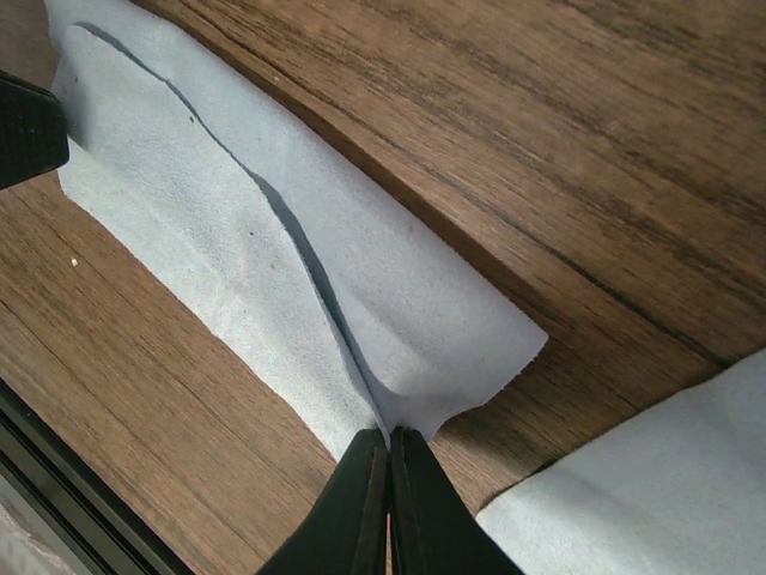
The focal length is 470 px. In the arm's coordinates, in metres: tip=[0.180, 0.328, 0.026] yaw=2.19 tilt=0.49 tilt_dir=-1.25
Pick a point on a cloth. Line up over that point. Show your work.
Cloth: at (352, 310)
Going straight down, the gripper lands at: (397, 445)
Offset right in the image ~ -0.012 m
Offset up in the image ~ 0.027 m
Image right, in the arm's axes = (cos(yaw), sin(yaw)) = (cos(2.19), sin(2.19)) = (-0.580, 0.814)
Image up, in the arm's axes = (-sin(yaw), cos(yaw)) = (-0.814, -0.580)
Move = offset right * image right + offset up * image up = -0.012 * (-0.580, 0.814) + 0.027 * (-0.814, -0.580) = (-0.015, -0.025) m
New position = tip + move = (0.180, 0.328) + (-0.015, -0.025) = (0.165, 0.303) m
Distance to move = sqrt((-0.015)**2 + (-0.025)**2) = 0.029 m
Lined up before moving (within 0.02 m)? 0.029 >= 0.02, so no
